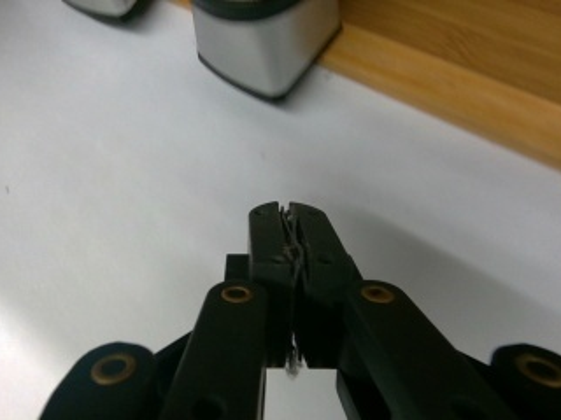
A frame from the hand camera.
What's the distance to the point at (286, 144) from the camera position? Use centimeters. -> 17.5
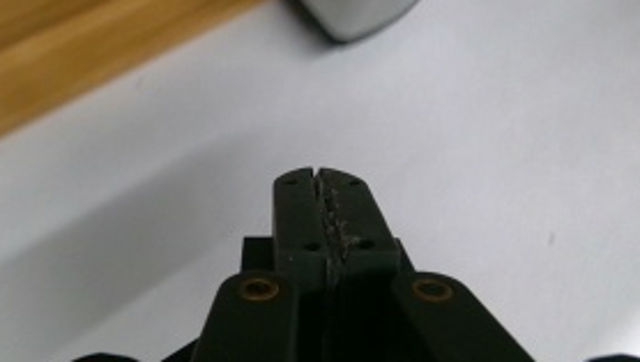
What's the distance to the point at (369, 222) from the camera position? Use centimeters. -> 8.8
